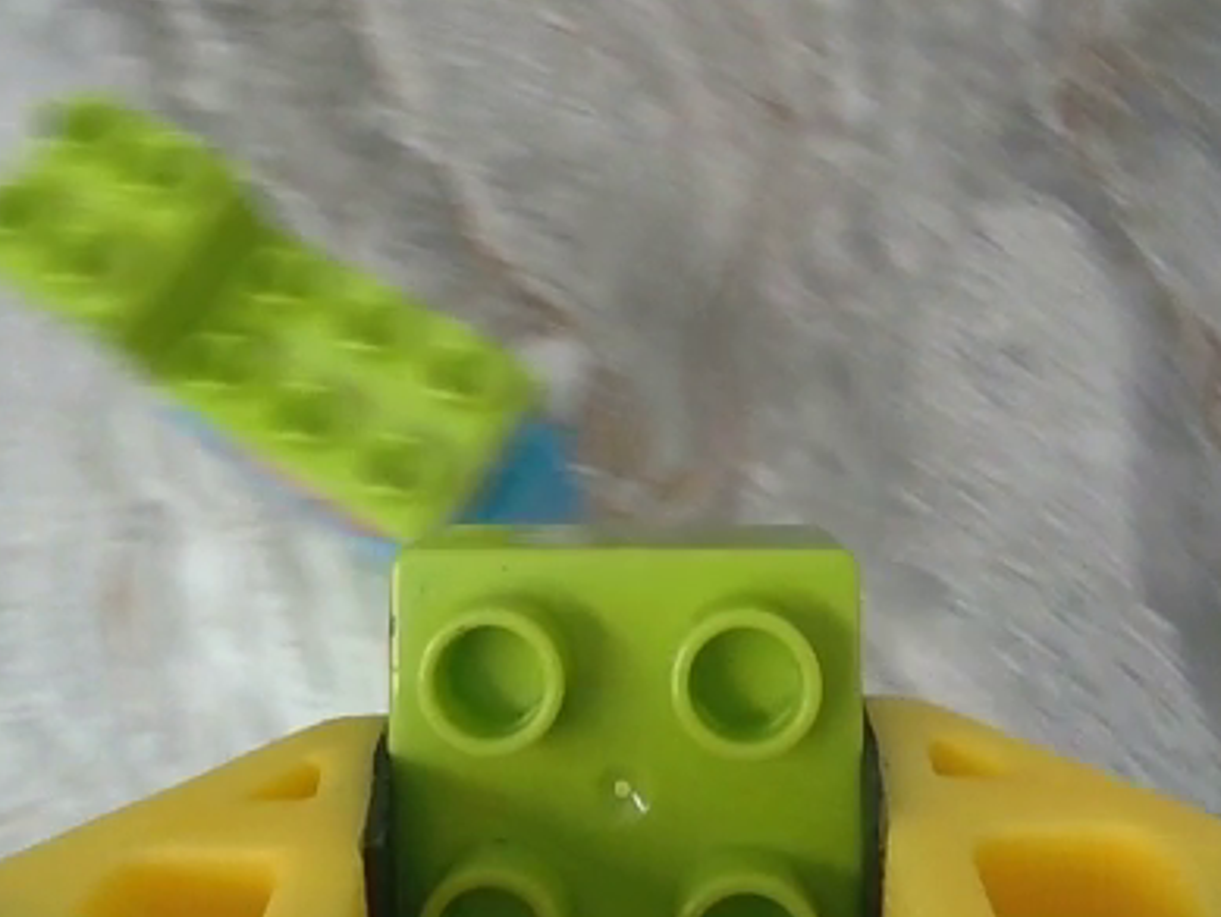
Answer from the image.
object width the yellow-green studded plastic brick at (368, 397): 1.3 inches.
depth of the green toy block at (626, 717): 3.1 inches.
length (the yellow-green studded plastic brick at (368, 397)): 1.9 inches.
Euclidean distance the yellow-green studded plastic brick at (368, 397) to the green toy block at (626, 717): 4.2 inches.
